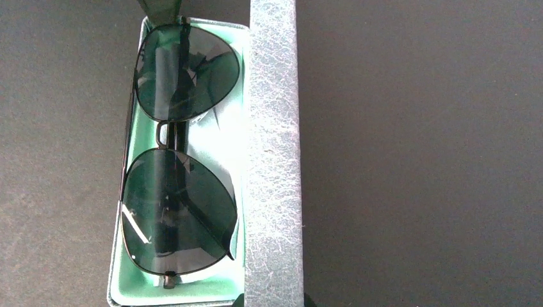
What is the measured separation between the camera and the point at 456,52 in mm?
232

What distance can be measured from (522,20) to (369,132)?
21.5 centimetres

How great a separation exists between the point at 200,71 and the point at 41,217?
11.2cm

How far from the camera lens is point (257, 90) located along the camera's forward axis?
0.325 feet

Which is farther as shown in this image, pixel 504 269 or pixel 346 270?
pixel 504 269

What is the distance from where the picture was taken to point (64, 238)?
0.459 ft

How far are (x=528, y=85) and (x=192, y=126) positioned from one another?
0.29 metres

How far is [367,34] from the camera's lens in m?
0.21

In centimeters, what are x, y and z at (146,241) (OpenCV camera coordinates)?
(-5.8, 4.2, 13.2)

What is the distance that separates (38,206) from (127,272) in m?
0.06

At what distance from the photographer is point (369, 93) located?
203mm

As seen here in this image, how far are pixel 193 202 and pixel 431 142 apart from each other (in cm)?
17.5

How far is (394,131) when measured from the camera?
200 mm

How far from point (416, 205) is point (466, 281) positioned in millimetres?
60

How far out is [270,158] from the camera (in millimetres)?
92

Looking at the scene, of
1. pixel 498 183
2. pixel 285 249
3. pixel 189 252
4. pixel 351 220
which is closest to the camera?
pixel 285 249

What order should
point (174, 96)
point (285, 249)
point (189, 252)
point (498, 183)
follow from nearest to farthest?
point (285, 249)
point (189, 252)
point (174, 96)
point (498, 183)

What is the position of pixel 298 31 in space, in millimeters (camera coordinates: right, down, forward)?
(22, -89, 201)

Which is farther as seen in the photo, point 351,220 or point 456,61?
point 456,61

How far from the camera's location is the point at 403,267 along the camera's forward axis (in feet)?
0.58

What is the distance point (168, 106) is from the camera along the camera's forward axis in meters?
0.15

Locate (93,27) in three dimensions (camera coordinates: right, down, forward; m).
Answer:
(-0.107, -0.078, 0.168)

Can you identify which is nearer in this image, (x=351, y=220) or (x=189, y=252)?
(x=189, y=252)
